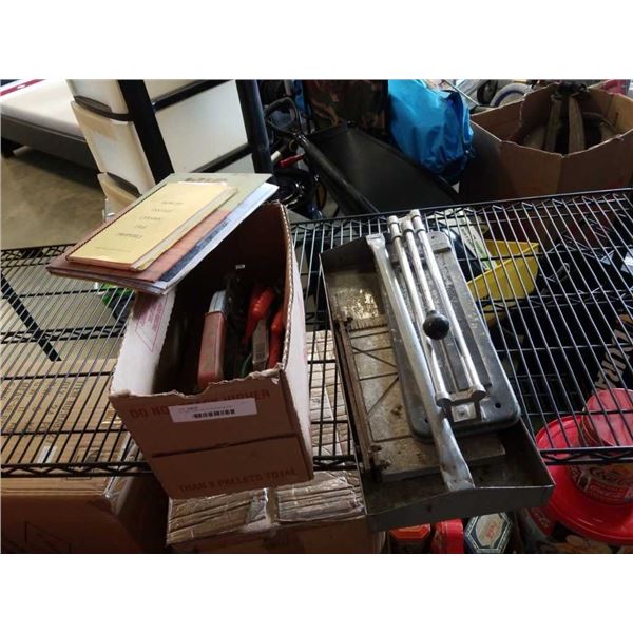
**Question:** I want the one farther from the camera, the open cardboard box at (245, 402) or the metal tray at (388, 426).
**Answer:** the metal tray

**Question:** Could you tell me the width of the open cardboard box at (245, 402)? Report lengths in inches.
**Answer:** approx. 8.7 inches

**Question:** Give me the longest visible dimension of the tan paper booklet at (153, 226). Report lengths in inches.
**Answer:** approx. 9.1 inches

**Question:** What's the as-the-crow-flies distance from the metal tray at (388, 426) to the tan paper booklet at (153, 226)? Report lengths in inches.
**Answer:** approx. 16.1 inches

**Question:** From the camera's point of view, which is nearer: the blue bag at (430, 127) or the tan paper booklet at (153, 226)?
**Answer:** the tan paper booklet

